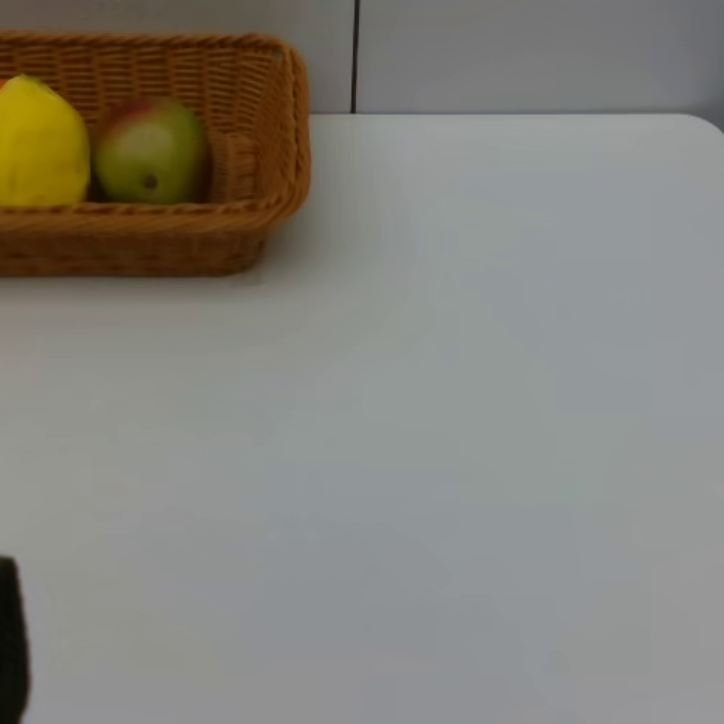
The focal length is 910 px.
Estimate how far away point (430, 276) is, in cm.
56.2
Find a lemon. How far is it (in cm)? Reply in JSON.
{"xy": [32, 147], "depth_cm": 51.4}
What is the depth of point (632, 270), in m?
0.572
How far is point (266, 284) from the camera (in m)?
0.552
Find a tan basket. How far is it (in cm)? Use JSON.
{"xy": [243, 82], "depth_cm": 63.5}
